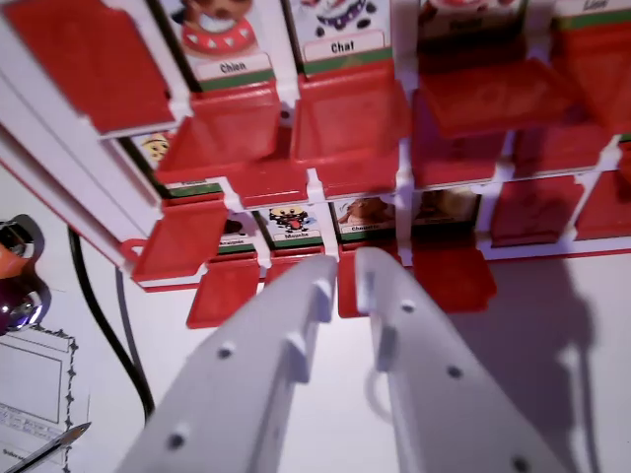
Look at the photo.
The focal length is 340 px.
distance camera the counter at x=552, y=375 Roughly 0.159 m
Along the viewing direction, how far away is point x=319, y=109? Roughly 0.088 m
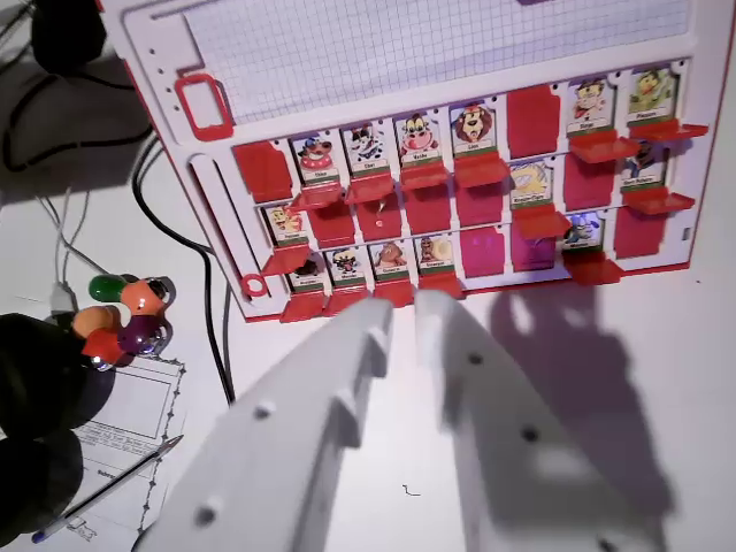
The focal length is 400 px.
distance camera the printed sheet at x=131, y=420 Roughly 0.311 m
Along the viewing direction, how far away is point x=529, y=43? Roughly 0.202 m
